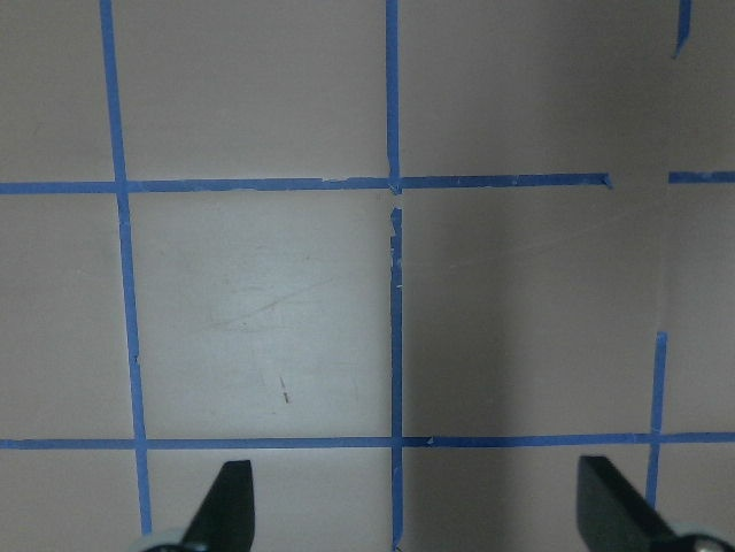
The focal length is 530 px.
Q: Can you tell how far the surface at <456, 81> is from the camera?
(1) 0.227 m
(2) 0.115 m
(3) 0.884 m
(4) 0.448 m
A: 4
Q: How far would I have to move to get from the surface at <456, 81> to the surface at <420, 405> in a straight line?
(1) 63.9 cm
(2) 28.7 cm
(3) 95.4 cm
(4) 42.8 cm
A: 2
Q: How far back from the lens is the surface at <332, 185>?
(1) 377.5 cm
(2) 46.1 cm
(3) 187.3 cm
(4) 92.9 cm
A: 2
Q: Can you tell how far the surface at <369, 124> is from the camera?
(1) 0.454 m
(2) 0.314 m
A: 1
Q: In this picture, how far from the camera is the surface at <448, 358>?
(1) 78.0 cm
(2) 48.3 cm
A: 2
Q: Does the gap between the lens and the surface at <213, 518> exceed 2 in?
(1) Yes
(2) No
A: 1
